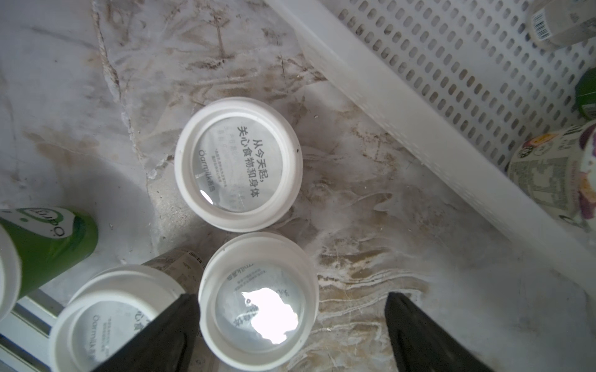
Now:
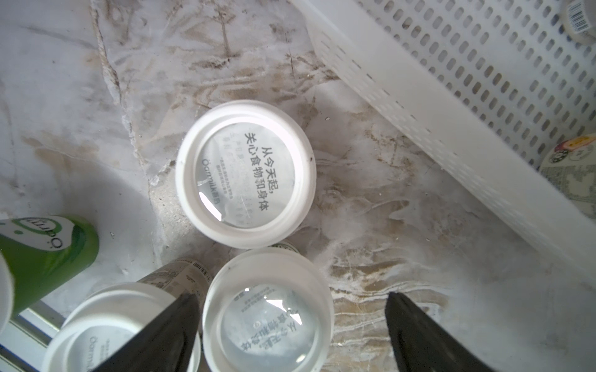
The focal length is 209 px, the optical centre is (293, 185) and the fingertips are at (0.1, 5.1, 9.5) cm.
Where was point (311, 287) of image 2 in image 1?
[299, 267]
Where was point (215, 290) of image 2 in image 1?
[211, 269]
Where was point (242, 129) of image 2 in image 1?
[235, 123]
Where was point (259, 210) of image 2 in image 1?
[251, 197]
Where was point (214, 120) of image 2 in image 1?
[209, 114]
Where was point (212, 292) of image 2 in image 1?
[207, 271]
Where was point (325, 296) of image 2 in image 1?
[311, 277]
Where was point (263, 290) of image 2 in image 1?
[254, 271]
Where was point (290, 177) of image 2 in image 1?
[278, 166]
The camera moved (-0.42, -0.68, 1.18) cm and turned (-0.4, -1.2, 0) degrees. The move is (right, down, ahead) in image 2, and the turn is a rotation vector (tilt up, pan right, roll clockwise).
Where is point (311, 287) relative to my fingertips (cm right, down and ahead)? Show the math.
In image 1: (299, 267)
Lens distortion: small
Without the rotation = (299, 267) rotated by (0.4, 1.2, 0) degrees = (303, 265)
Disparity in y = 265 - 287 = -22 px
Pixels from centre = 265 - 185 = 80 px
Depth = (focal length * move down - pixels from centre * move ahead) / disparity = (209 * (-0.68) - 80 * 1.18) / (-22) = (-142.12 - 94.4) / (-22) = -236.52 / (-22) = 10.8 cm
Right of the camera: about 0.9 cm
Down from the camera: about 4.9 cm
Offset = (right, down, depth) - fingertips = (0.9, 4.9, 10.8) - (0.1, 5.1, 9.5) = (0.8, -0.2, 1.3) cm
Between the fingers? maybe
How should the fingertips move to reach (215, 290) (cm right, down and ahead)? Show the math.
In image 1: (211, 269)
Lens distortion: small
Without the rotation = (211, 269) rotated by (0.4, 1.2, 0) degrees = (216, 267)
Disparity in y = 267 - 290 = -23 px
Pixels from centre = 267 - 185 = 82 px
Depth = (focal length * move down - pixels from centre * move ahead) / disparity = (209 * (-0.68) - 82 * 1.18) / (-23) = (-142.12 - 96.76) / (-23) = -238.88 / (-23) = 10.4 cm
Right of the camera: about -3.9 cm
Down from the camera: about 4.9 cm
Offset = (right, down, depth) - fingertips = (-3.9, 4.9, 10.4) - (0.1, 5.1, 9.5) = (-4.0, -0.2, 0.9) cm
Between the fingers? maybe
